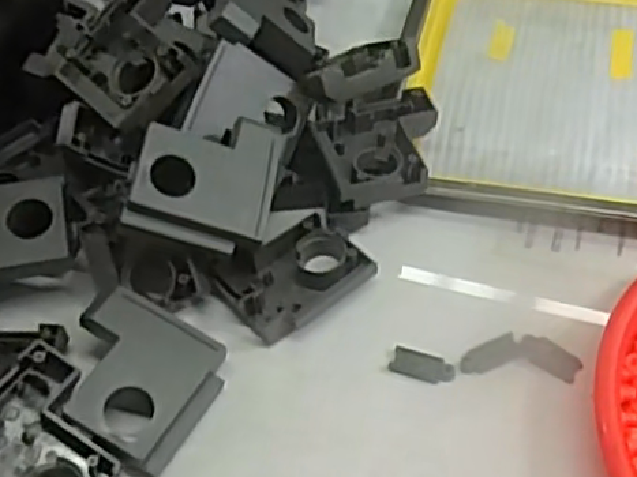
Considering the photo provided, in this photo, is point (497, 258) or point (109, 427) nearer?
point (109, 427)

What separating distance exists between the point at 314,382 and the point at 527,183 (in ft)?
0.64

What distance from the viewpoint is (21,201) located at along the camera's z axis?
1.594ft

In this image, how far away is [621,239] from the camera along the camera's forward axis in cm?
49.9

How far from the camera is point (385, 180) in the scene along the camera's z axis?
0.49 metres

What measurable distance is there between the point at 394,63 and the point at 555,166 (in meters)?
0.13

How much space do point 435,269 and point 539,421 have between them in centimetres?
11.2

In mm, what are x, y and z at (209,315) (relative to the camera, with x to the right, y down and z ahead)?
(-63, 45, 493)

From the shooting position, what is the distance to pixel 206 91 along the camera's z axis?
0.50m

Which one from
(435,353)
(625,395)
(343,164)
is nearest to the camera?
(625,395)

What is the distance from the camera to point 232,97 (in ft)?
1.68

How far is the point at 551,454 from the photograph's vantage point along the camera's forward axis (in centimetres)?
41.2

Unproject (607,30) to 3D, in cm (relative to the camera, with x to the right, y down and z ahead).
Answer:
(22.4, -16.1, 61.8)

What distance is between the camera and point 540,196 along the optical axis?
1.677 ft

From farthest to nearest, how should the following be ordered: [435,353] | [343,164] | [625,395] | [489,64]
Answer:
[489,64] > [343,164] > [435,353] > [625,395]

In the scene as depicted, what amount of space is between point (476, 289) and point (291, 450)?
0.464 feet

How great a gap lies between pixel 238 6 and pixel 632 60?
0.954 feet

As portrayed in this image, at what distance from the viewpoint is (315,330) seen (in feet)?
1.57

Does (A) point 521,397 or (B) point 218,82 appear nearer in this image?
(A) point 521,397

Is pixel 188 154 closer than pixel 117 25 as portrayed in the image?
Yes

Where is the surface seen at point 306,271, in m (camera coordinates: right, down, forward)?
(-0.006, 0.020, 0.494)

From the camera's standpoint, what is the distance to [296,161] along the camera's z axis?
545 millimetres

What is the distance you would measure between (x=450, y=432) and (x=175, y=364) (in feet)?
0.49
